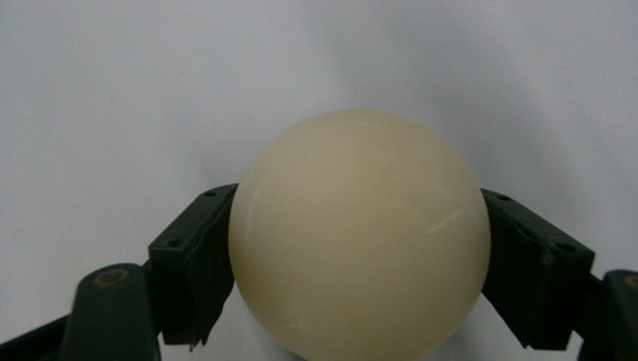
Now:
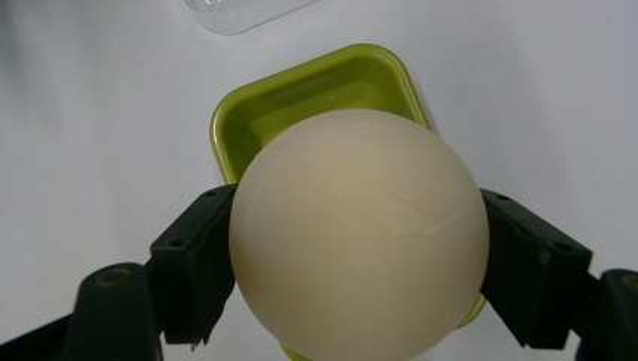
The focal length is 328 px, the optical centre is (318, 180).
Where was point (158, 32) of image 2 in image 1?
out of view
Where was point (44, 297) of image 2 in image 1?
out of view
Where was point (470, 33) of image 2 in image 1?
out of view
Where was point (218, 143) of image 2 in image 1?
out of view
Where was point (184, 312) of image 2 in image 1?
on the gripper
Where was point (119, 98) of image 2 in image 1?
out of view
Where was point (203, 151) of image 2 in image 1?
out of view
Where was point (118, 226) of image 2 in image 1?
out of view
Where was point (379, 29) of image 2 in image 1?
out of view
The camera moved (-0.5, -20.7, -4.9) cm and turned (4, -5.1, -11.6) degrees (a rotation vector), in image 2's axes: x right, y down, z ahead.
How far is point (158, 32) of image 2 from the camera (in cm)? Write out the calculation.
In image 1: out of view, so can't triangulate
Depth ≈ 19.3 cm
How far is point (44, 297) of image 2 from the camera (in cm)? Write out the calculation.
In image 1: out of view, so can't triangulate
Depth ≈ 18.3 cm
